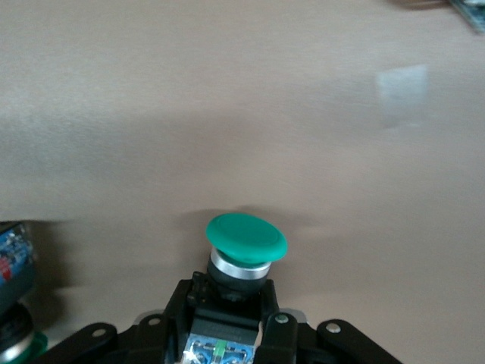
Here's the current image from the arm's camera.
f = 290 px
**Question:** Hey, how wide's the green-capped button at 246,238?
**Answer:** 0.038 m

